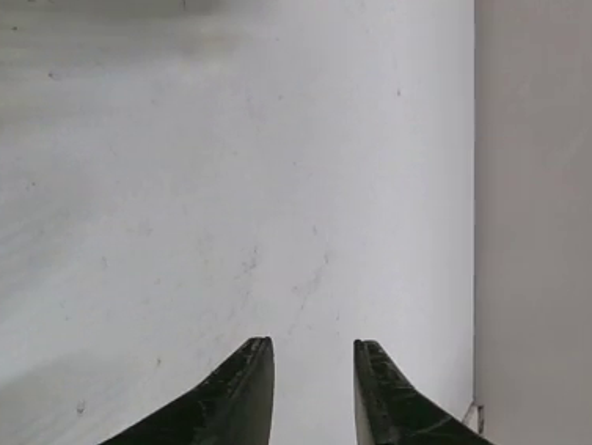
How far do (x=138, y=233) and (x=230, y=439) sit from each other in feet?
0.358

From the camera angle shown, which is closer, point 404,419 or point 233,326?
point 404,419

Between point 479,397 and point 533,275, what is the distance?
0.142 metres

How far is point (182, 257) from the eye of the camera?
0.688 feet

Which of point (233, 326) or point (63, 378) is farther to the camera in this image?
point (233, 326)

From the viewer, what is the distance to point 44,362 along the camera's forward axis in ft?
0.534

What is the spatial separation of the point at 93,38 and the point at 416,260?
287 mm

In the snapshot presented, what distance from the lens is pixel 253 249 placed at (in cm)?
24.6

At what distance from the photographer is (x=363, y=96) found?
12.92 inches

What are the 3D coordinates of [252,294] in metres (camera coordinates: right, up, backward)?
(-0.017, -0.029, -0.247)

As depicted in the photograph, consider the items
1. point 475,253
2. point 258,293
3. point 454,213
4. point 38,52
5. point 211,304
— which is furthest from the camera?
point 475,253

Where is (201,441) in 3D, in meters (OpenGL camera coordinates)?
(-0.013, -0.030, -0.084)

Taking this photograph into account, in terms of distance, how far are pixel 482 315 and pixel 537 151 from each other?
163 mm

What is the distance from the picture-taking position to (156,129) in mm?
197

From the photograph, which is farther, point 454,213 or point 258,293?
point 454,213

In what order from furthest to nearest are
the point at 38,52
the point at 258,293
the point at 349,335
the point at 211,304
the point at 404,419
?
the point at 349,335 → the point at 258,293 → the point at 211,304 → the point at 38,52 → the point at 404,419

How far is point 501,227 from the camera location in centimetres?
55.5

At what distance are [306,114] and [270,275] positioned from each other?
7.4cm

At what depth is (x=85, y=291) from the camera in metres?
0.174

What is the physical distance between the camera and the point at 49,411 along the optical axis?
6.46 inches

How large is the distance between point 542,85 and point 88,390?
458 millimetres

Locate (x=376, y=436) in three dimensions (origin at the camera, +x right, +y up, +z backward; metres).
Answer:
(0.011, -0.030, -0.083)

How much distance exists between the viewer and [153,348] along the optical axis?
198 millimetres
